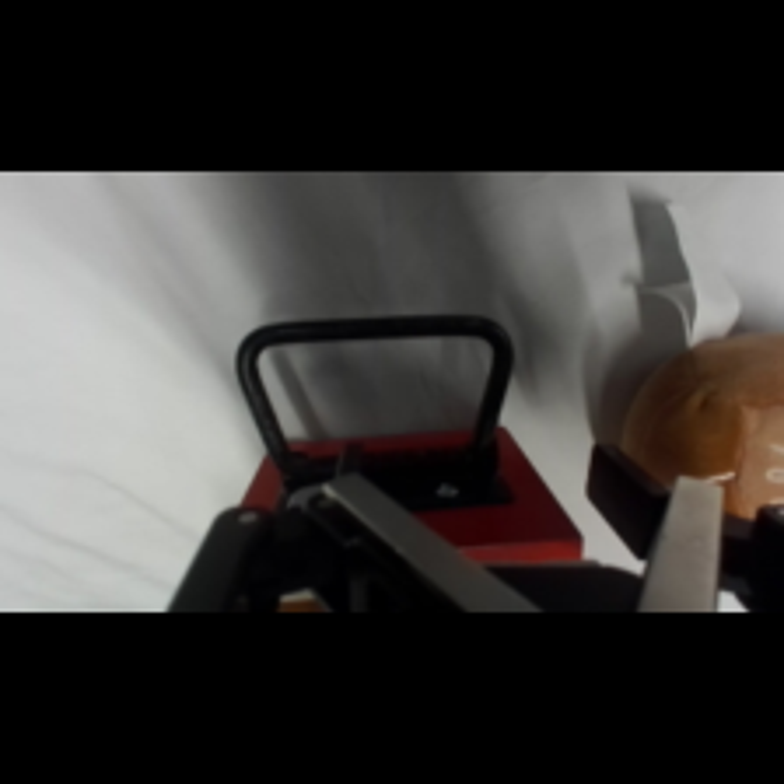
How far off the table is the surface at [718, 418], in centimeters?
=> 6.1
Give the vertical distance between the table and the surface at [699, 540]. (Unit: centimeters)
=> 12.7
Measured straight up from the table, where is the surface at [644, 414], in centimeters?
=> 3.4
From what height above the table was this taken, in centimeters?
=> 19.3
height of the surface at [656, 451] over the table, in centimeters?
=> 4.8
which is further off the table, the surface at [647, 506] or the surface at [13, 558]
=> surface at [647, 506]
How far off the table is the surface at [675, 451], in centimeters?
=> 5.4
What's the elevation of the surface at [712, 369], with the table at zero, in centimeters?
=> 4.9
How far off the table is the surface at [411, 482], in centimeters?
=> 5.1
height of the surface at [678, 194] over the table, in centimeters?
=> 0.0
